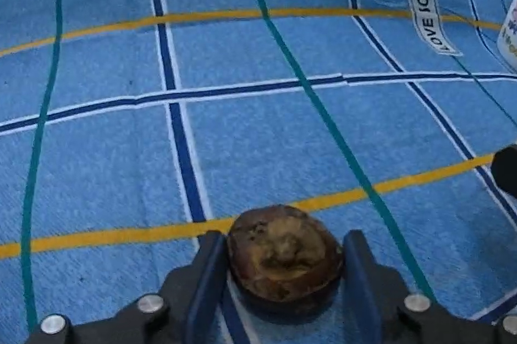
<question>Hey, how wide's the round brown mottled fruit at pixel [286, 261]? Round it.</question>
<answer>Close to 0.04 m.</answer>
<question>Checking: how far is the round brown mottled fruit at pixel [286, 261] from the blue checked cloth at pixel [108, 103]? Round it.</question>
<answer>About 0.13 m apart.</answer>
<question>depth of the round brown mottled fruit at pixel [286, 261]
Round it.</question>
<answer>Approximately 0.10 m.</answer>
